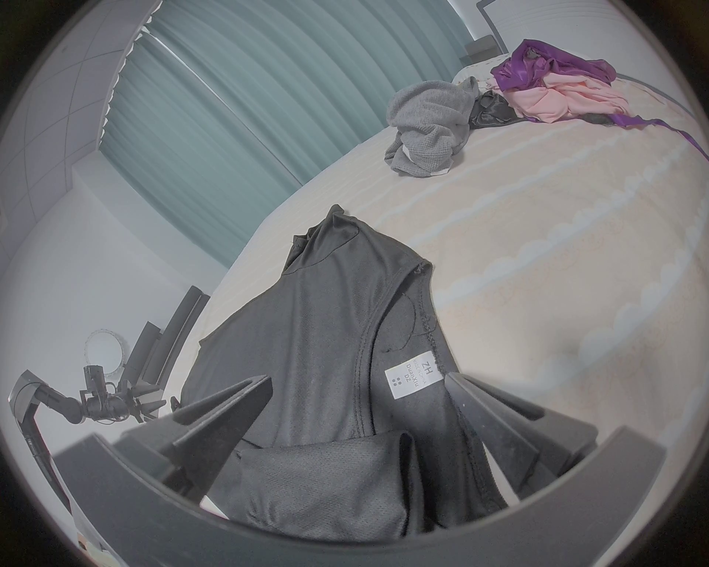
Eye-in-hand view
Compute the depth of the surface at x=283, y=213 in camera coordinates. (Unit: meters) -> That's 0.883 m.
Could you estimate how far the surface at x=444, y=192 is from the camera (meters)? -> It's roughly 0.205 m from the lens.
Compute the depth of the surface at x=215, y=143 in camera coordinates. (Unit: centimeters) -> It's roughly 115.3 cm from the lens.
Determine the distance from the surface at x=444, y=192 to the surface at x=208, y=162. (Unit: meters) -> About 2.028 m.
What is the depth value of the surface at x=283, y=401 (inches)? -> About 6.2 in.
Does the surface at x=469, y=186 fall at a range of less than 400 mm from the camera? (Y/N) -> Y
